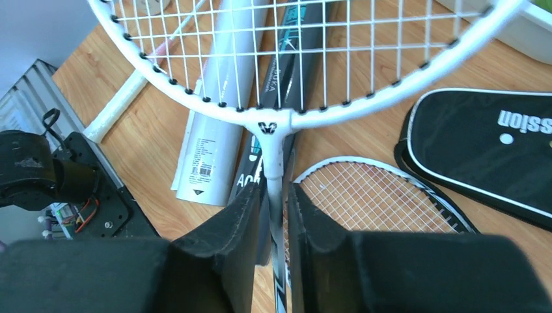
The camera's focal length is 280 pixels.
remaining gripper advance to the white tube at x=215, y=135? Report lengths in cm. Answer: 15.0
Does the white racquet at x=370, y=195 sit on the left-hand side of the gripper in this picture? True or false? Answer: false
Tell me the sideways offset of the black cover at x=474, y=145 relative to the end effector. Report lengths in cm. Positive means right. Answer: 21.6
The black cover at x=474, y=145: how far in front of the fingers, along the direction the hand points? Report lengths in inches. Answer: 4.4
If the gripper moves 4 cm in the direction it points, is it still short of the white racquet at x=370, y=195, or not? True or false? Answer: true
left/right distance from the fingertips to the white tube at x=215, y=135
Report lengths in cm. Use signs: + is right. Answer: -6.3
